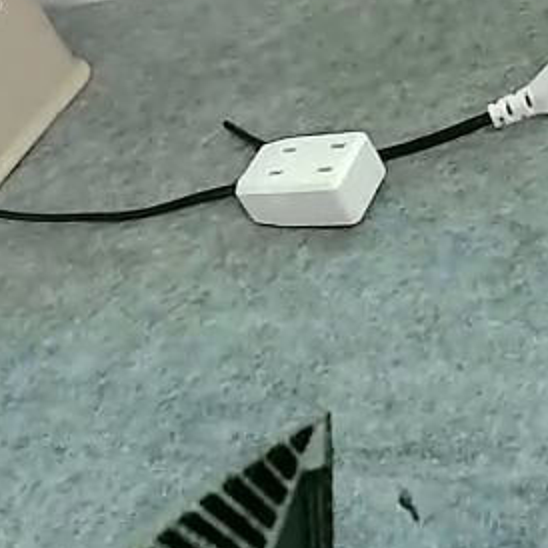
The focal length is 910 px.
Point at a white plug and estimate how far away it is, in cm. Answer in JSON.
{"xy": [321, 179], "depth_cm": 28.9}
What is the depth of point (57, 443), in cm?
27.6
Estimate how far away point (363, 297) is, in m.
0.279
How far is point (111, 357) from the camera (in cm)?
29.4
